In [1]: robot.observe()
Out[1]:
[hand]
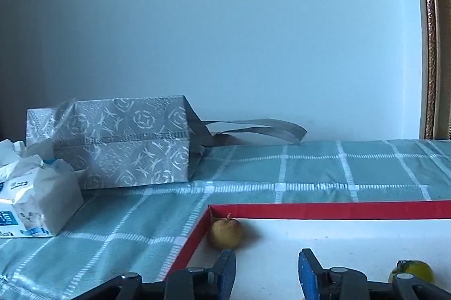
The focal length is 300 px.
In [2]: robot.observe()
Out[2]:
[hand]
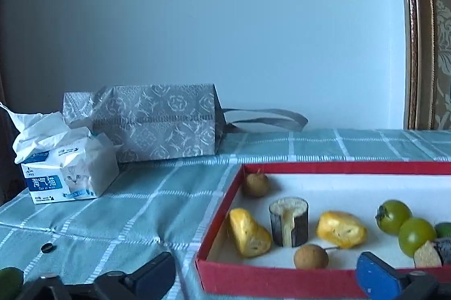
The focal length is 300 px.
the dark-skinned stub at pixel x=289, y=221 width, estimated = 3 cm
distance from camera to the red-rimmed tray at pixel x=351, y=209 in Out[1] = 27 cm
